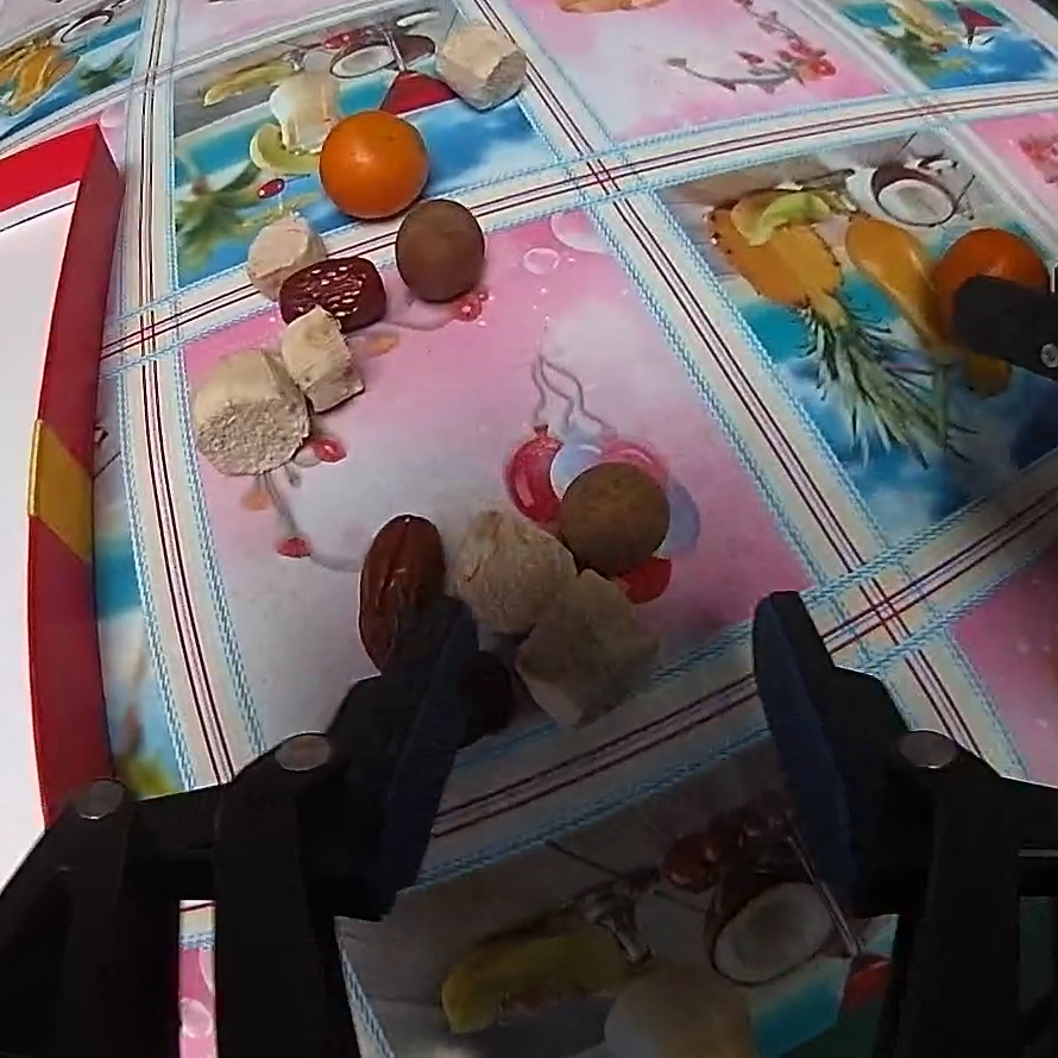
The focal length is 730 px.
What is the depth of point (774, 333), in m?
0.158
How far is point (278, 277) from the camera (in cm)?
15.5
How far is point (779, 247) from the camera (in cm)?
17.0
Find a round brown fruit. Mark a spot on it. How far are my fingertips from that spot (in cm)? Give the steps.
Where the fingertips would meet: at (614, 613), depth ~ 13.1 cm
Round brown fruit: at (436, 246), depth ~ 14.9 cm
Ahead = object depth - fingertip depth = 14.9 - 13.1 = 1.8 cm
Right of the fingertips ~ -3.8 cm
Down from the fingertips ~ -7.2 cm
Straight-line distance = sqrt(ahead**2 + right**2 + down**2) = sqrt(1.8**2 + (-3.8)**2 + (-7.2)**2) = 8.3 cm
